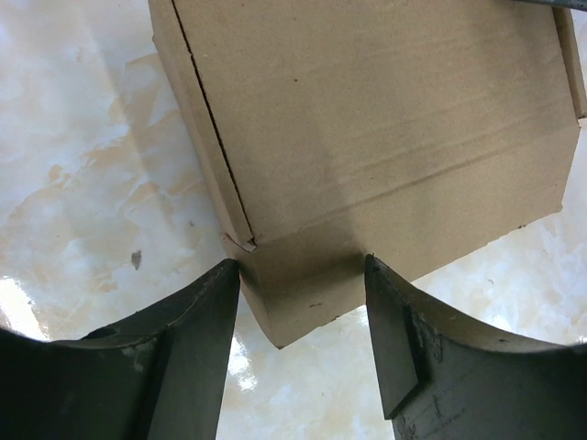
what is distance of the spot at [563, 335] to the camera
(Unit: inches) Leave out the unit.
9.8
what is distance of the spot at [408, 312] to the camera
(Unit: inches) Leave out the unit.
3.5
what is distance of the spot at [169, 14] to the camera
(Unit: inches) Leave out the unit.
4.5
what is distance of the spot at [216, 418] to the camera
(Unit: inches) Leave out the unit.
4.4
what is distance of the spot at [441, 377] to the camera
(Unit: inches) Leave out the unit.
2.6
